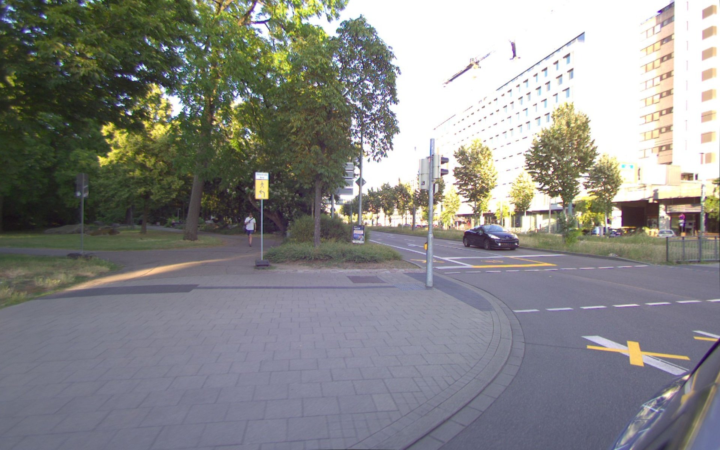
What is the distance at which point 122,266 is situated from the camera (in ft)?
38.6

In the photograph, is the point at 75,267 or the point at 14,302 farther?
the point at 75,267

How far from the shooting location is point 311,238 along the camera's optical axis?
16.7 m

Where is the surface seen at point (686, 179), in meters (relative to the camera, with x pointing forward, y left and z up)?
(42.99, -38.19, 4.53)

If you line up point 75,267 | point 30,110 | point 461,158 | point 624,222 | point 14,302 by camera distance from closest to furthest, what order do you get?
point 14,302, point 30,110, point 75,267, point 461,158, point 624,222

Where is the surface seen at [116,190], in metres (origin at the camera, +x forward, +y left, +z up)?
(30.44, 19.50, 2.38)

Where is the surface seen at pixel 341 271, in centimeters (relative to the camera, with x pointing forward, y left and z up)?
(1114, 42, -147)

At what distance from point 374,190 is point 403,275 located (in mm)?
58670

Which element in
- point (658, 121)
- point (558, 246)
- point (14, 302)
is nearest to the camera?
point (14, 302)

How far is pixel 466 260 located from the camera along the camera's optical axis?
48.3ft

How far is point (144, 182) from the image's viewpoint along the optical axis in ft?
108

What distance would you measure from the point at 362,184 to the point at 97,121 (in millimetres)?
10762

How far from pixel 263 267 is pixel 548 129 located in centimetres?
1584

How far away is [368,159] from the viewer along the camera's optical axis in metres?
16.1

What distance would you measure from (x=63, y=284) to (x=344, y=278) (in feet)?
21.6

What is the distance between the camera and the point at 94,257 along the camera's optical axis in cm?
1322

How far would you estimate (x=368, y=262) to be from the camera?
12.5m

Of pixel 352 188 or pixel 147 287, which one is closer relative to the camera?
pixel 147 287

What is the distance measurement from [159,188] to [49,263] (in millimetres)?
21564

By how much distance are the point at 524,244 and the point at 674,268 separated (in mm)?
9346

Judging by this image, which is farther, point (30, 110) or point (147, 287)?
point (30, 110)

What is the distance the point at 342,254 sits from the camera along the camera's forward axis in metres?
13.4

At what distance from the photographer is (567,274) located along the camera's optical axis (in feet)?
34.2
